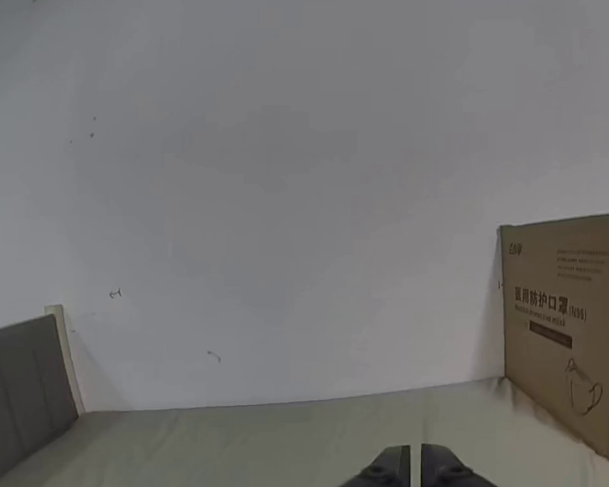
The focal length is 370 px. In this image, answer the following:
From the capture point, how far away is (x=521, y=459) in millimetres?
541

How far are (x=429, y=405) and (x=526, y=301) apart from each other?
401 mm

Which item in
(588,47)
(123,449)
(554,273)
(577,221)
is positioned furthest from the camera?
(588,47)

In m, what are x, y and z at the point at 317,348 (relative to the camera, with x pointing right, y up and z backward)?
(0.032, -0.313, -1.084)

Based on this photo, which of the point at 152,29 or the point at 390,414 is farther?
the point at 152,29

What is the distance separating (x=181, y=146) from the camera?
3.743 feet

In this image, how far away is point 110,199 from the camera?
1164mm

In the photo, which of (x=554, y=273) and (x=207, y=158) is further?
(x=207, y=158)

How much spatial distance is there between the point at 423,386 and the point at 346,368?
0.254 m

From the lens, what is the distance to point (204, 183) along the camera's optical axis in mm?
1129

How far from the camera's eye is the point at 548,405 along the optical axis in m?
0.713

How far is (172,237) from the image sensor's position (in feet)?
3.730

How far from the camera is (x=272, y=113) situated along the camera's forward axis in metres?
1.112

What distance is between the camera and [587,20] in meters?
0.969

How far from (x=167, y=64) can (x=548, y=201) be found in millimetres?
1356

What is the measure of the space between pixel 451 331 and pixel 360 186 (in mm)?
527

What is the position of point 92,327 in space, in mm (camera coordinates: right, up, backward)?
(-757, -253, -1163)

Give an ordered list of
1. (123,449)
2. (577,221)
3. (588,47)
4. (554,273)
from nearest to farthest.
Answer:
(577,221) → (554,273) → (123,449) → (588,47)

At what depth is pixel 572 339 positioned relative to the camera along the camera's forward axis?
62.5 cm

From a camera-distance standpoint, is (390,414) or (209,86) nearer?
(390,414)

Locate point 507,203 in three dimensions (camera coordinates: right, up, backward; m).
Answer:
(0.623, 0.141, -1.030)

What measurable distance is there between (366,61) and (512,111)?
1.633 ft

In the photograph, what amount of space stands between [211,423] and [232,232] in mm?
555
